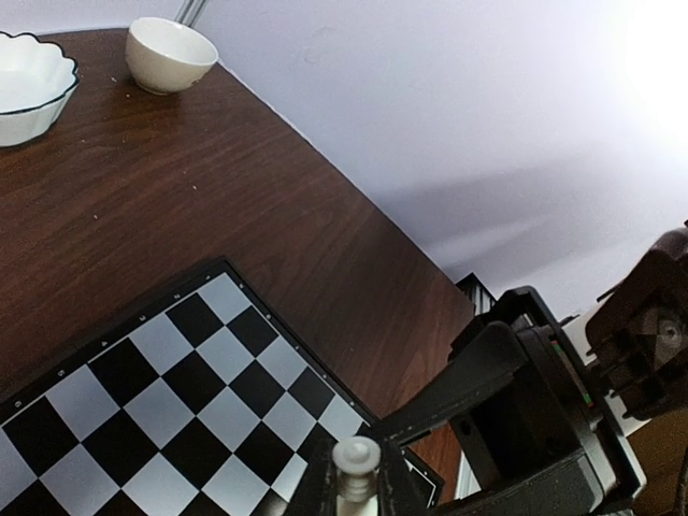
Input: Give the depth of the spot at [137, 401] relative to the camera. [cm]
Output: 17.0 cm
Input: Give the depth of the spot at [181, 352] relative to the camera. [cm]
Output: 20.8 cm
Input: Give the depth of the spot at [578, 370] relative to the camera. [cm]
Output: 11.7 cm
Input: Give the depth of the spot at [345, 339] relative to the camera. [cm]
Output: 33.6 cm
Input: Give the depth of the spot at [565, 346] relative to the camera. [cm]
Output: 12.3 cm
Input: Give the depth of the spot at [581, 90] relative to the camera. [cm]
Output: 41.6 cm
